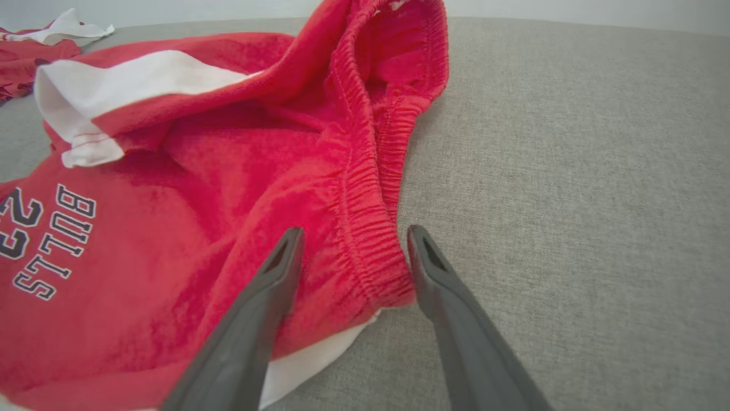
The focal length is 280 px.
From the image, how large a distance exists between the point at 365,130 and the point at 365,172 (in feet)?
0.09

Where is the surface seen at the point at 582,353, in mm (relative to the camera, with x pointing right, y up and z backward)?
(84, -49, -104)

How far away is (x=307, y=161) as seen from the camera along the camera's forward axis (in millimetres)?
151

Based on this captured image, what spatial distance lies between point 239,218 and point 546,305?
14.7cm

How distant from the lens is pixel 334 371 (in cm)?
11.2

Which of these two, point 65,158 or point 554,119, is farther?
point 554,119

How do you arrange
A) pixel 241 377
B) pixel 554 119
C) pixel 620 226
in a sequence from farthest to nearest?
pixel 554 119 > pixel 620 226 > pixel 241 377

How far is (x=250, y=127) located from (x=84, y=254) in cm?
11.3

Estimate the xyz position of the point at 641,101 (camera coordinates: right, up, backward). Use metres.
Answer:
(0.182, 0.082, -0.174)

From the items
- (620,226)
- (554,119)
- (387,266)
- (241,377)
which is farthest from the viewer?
(554,119)

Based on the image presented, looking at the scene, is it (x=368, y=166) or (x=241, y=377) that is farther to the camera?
(x=368, y=166)

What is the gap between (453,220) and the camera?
0.455 feet

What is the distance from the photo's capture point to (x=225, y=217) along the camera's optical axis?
0.14m

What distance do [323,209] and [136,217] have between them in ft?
0.35

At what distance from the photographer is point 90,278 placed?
0.14 meters

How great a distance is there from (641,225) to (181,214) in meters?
0.23

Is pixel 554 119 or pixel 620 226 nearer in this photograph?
pixel 620 226

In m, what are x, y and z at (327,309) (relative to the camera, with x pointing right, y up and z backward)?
(-0.014, -0.031, -0.105)

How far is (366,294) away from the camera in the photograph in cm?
10.7

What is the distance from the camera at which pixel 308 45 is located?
14.9 cm

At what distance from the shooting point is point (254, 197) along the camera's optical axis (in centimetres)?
14.7

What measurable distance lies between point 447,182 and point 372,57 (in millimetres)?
90

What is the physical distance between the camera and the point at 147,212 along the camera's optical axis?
14.9 cm
